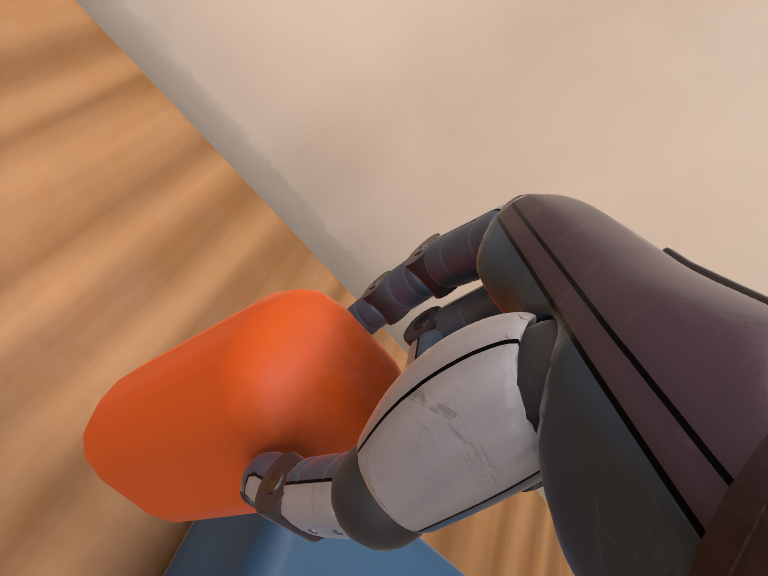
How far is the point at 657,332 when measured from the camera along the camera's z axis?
6.3 centimetres

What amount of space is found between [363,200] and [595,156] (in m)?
0.188

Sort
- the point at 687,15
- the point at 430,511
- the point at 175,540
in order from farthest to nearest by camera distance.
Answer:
the point at 687,15 → the point at 175,540 → the point at 430,511

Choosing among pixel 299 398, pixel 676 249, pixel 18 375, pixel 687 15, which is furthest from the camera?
pixel 676 249

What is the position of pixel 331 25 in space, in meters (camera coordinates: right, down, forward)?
(-0.037, -0.187, 0.393)

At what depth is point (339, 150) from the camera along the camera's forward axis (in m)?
0.453

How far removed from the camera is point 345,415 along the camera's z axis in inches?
5.47

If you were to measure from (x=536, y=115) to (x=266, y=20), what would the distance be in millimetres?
208

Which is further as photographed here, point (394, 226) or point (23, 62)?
point (394, 226)

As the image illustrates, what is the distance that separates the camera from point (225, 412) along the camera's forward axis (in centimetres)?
13.5

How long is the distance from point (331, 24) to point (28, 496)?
339mm

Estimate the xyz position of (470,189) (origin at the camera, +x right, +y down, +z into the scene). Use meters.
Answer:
(0.069, -0.078, 0.439)

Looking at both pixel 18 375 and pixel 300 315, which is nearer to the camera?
pixel 300 315

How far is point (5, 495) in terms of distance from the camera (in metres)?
0.245

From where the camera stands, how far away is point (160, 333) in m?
0.328

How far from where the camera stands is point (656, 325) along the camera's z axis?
0.209 feet

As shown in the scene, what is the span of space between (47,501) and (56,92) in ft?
0.785

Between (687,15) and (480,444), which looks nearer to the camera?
(480,444)

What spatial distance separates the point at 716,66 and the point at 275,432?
352mm

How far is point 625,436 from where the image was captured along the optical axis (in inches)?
2.25

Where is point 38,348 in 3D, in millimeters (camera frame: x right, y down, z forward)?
(-174, 30, 277)

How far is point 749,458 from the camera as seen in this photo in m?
0.047

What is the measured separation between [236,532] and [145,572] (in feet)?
0.213
